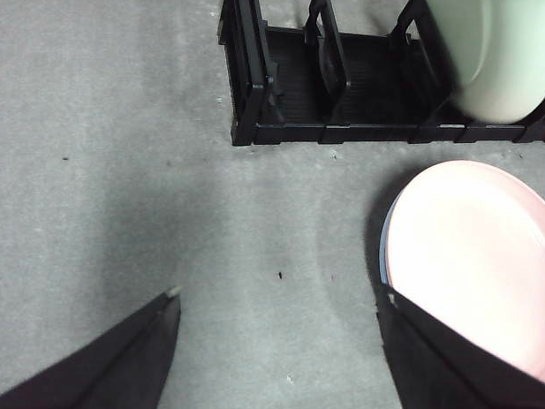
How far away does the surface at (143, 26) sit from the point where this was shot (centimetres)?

approximately 36.0 cm

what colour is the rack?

black

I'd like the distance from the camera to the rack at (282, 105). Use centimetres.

approximately 35.6 cm

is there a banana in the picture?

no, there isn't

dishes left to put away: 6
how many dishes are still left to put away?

there are 6 dishes left to put away.

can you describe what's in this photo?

a black rack holding a pale green dish sits on a grey surface, with a pink plate stacked on a blue one nearby and dark gripper fingers at the bottom.

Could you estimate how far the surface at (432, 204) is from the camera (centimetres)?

approximately 36.9 cm

